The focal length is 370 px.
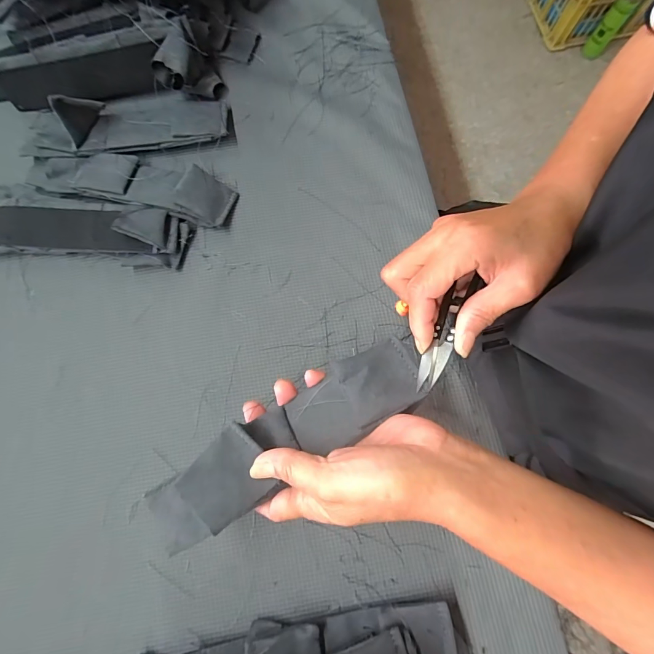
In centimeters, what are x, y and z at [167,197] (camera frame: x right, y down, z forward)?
(-14.8, -12.0, 34.8)

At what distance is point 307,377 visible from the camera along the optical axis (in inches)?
9.76

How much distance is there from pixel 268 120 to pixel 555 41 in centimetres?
154.5

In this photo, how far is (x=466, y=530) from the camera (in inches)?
7.28

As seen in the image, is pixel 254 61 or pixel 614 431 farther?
pixel 254 61

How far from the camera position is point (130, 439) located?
0.32 meters

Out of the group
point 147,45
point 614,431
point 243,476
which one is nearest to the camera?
point 614,431

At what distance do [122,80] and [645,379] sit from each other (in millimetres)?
493

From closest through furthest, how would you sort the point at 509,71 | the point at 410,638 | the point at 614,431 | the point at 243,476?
1. the point at 614,431
2. the point at 243,476
3. the point at 410,638
4. the point at 509,71

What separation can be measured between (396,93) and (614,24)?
1446 millimetres

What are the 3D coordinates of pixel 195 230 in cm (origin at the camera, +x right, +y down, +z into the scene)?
(-12.7, -9.3, 36.2)

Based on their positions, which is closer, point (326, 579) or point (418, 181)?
point (326, 579)

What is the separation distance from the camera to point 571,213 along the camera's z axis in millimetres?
220

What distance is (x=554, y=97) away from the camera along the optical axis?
52.91 inches

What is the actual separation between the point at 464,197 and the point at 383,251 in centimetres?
109.3

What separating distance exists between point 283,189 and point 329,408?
0.24m

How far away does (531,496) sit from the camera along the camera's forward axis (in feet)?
0.65

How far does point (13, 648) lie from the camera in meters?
0.28

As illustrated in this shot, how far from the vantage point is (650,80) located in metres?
0.24

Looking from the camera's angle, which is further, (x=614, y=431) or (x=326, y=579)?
(x=326, y=579)

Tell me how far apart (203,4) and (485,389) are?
1.579 ft

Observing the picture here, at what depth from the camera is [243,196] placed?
373 mm

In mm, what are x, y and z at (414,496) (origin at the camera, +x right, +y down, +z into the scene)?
(42, 81, 179)
